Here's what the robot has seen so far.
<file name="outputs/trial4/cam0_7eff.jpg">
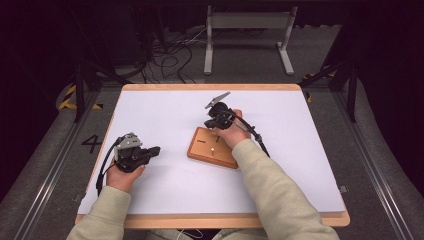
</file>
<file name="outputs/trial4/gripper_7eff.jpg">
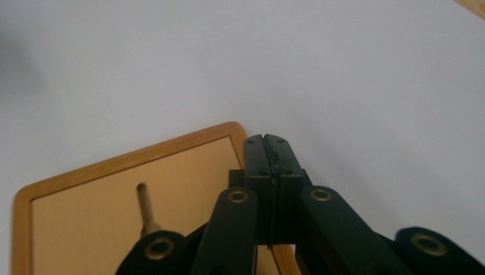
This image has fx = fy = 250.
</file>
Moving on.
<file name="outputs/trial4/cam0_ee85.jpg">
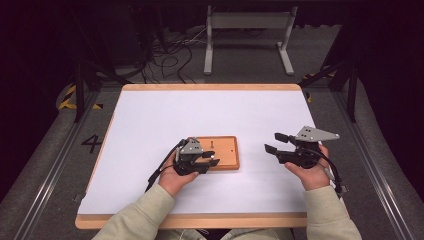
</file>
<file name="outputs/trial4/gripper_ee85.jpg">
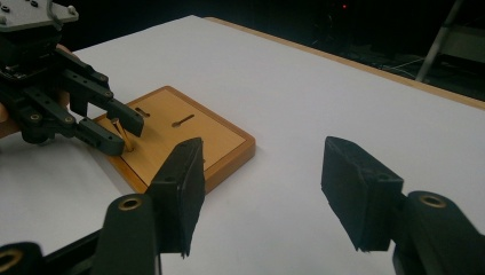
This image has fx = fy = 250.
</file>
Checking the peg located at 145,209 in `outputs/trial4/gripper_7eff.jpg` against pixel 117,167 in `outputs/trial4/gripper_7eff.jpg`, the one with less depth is the peg located at 145,209 in `outputs/trial4/gripper_7eff.jpg`.
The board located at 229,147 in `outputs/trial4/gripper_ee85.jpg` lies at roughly 254 millimeters from the camera.
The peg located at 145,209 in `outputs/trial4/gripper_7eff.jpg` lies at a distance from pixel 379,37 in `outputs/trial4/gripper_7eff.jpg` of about 202 millimeters.
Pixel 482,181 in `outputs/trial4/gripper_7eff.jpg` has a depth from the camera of 147 millimeters.
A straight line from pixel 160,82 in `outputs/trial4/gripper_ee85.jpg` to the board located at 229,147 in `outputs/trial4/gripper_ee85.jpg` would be 209 millimeters long.
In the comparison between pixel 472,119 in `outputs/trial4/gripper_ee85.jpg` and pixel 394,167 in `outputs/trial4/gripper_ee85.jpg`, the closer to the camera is pixel 394,167 in `outputs/trial4/gripper_ee85.jpg`.
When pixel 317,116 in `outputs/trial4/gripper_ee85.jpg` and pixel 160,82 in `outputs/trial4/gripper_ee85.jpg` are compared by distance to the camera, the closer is pixel 317,116 in `outputs/trial4/gripper_ee85.jpg`.
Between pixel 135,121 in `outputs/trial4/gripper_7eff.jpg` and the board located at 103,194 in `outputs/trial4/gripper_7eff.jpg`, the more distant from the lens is pixel 135,121 in `outputs/trial4/gripper_7eff.jpg`.
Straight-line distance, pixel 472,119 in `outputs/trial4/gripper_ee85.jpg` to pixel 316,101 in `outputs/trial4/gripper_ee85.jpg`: 187 millimeters.
